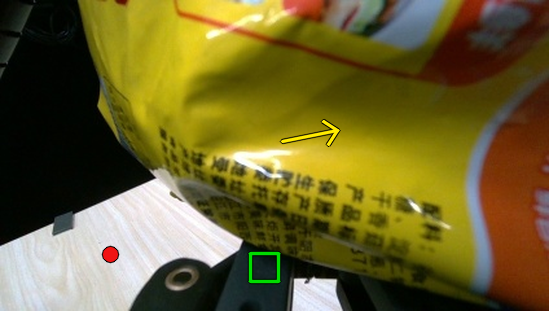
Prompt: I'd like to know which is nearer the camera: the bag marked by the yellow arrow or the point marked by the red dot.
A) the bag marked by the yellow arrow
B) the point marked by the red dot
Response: A

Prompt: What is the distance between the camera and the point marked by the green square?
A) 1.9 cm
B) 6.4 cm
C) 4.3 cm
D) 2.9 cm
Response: B

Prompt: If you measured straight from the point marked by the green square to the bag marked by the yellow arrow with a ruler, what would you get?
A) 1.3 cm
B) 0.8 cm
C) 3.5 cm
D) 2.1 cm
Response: C

